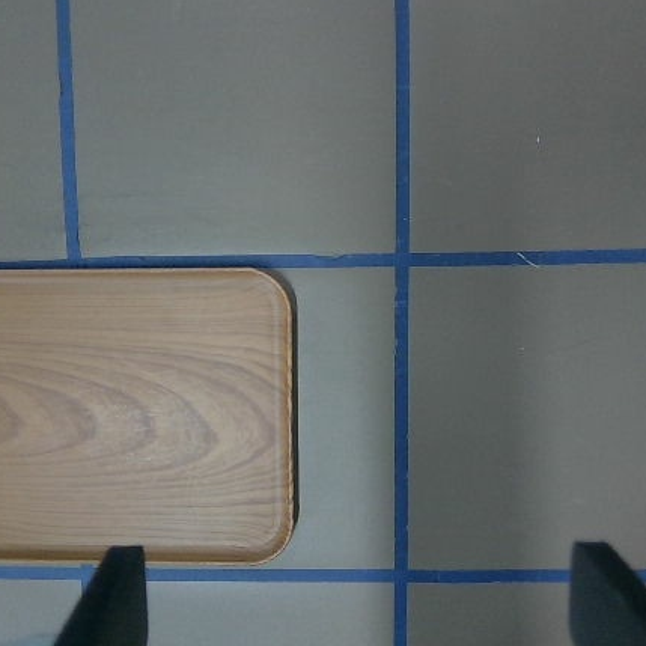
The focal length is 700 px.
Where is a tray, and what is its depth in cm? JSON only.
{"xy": [76, 413], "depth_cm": 53.2}
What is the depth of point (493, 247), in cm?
50.8
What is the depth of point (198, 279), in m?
0.519
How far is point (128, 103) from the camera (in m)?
0.511
